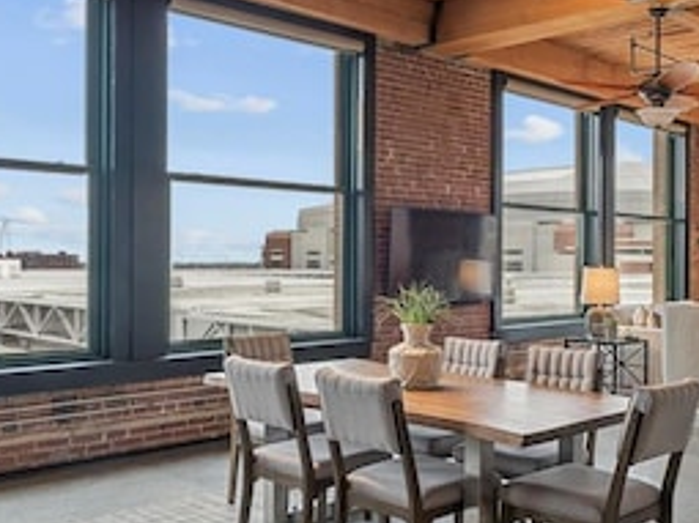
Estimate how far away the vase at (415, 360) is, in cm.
388.1
